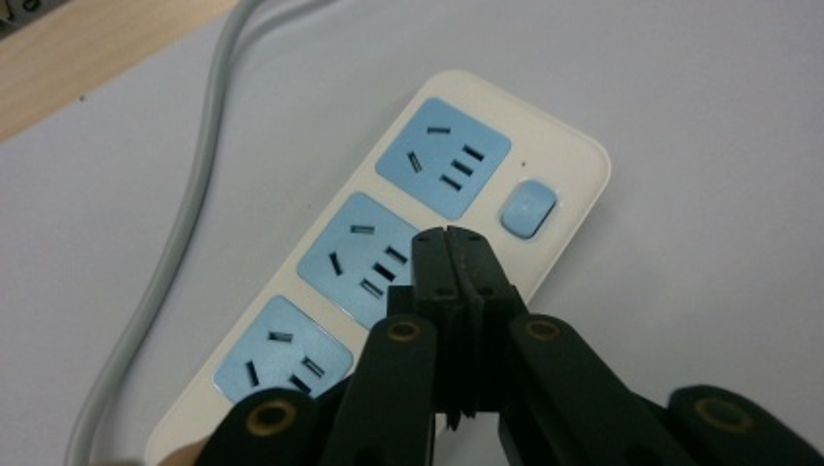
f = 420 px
Ignore everything else; how wide is the blue switch, in millimetres? Answer 'null' if you can't see it.
Answer:
12 millimeters
What's the camera depth reading for the cream power strip at pixel (543, 146), in millimetres? Answer 'null' if you can't see it.
Answer:
136 millimeters
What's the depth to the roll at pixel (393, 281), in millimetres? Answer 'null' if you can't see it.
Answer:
null
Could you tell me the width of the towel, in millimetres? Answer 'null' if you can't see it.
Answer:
null
